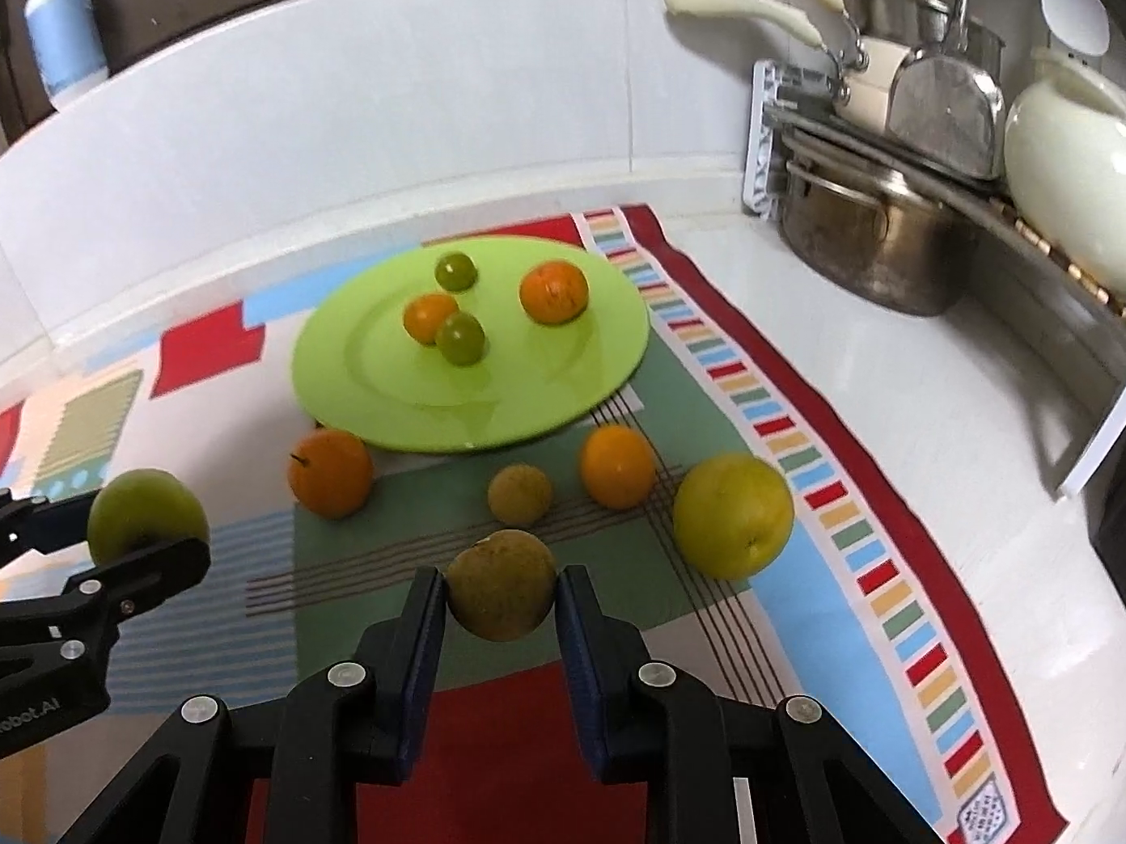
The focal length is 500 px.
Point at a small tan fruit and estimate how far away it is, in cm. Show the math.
Location: (519, 495)
Endpoints: (496, 519), (543, 472)
Size in pixels = sqrt((543 - 496)**2 + (519 - 472)**2) = 66 px
True size ~ 2.8 cm
Depth = focal length * true size / size in pixels = 500 * 2.8 / 66 = 21.2 cm
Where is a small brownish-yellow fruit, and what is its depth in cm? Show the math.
Location: (503, 584)
Endpoints: (455, 618), (553, 557)
Size in pixels = sqrt((553 - 455)**2 + (618 - 557)**2) = 115 px
True size ~ 2.8 cm
Depth = focal length * true size / size in pixels = 500 * 2.8 / 115 = 12.2 cm
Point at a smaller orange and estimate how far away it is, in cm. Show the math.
Location: (616, 466)
Endpoints: (619, 424), (619, 510)
Size in pixels = 510 - 424 = 86 px
True size ~ 3.7 cm
Depth = focal length * true size / size in pixels = 500 * 3.7 / 86 = 21.5 cm
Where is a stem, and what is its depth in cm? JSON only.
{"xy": [298, 457], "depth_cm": 20.6}
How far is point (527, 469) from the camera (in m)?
0.21
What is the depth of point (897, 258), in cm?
27.3
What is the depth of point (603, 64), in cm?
31.9
